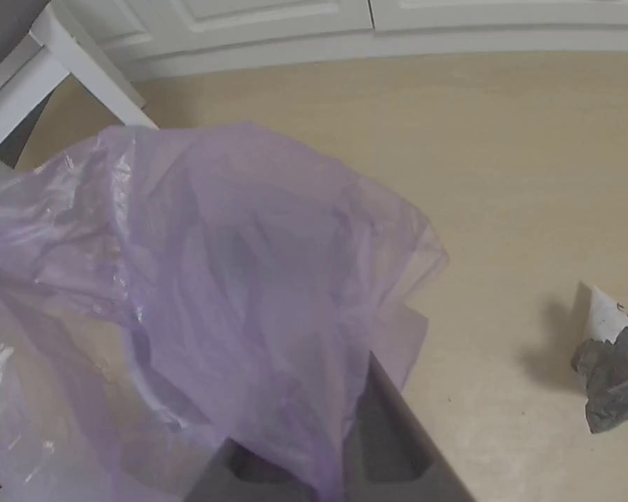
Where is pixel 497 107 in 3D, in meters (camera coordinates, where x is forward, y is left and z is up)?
(0.533, -0.311, 0.226)

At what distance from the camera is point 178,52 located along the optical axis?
67.2 cm

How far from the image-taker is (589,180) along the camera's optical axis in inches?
18.27

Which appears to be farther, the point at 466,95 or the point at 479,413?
the point at 466,95

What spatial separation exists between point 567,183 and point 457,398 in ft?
1.126

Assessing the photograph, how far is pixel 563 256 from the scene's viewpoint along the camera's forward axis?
45.4 cm

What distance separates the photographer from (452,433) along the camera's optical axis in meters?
0.440

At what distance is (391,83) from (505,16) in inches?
9.16

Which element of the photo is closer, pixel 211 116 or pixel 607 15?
pixel 607 15

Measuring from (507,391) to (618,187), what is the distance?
0.338 m

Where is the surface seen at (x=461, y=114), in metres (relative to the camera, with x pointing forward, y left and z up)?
(0.550, -0.249, 0.218)

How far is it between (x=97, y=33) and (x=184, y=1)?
0.254 metres

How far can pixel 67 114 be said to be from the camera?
2.787 feet

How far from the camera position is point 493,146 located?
521 mm

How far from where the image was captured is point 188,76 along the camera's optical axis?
75.0 centimetres

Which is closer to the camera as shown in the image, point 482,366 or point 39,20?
point 39,20

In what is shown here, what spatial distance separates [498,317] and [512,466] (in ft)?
0.632

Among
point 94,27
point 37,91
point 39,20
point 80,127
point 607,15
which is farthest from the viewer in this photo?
point 80,127

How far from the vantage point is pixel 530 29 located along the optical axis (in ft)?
1.592

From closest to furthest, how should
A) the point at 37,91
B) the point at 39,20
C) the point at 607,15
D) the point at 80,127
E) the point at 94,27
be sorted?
the point at 39,20
the point at 37,91
the point at 607,15
the point at 94,27
the point at 80,127

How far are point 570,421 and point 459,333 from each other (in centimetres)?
18.8

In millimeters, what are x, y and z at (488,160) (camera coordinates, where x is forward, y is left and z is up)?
(518, -272, 130)

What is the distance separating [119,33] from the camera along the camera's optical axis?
614 mm
